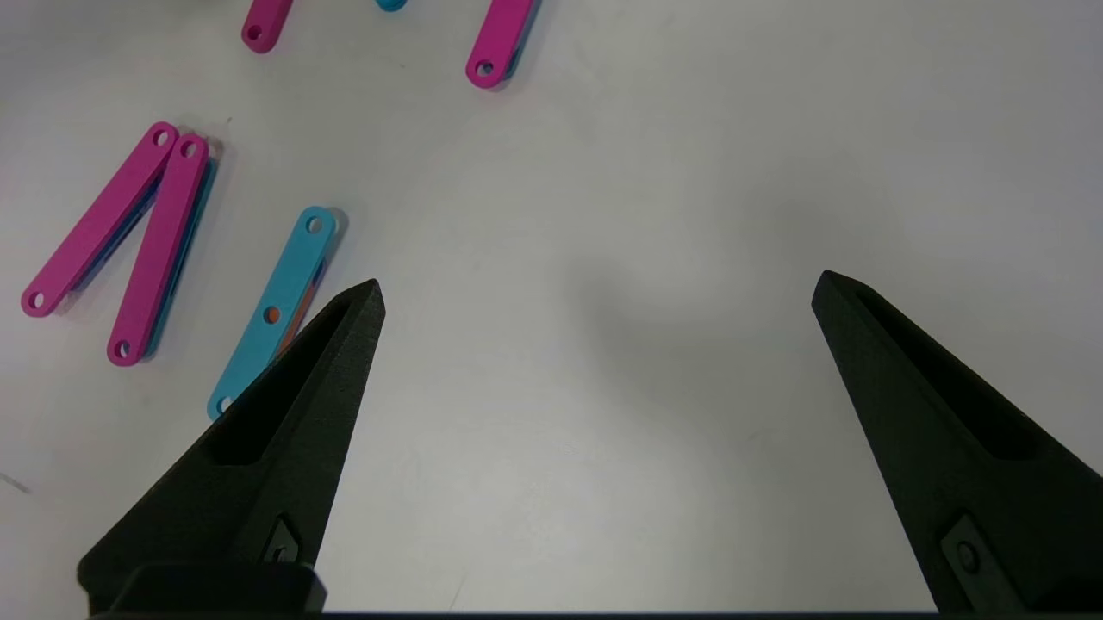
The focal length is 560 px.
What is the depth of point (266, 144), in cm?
30.8
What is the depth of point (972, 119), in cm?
25.1
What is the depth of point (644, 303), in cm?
26.2
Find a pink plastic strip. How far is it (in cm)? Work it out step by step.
Position in the image: (177, 190)
Opposite edges: (121, 365), (196, 135)
Size in the image = √((196 - 121)² + (365 - 135)²) = 242 px
Real size ≈ 12.9 cm
Depth = focal length · real size / size in the image = 560 · 12.9 / 242 = 29.9 cm
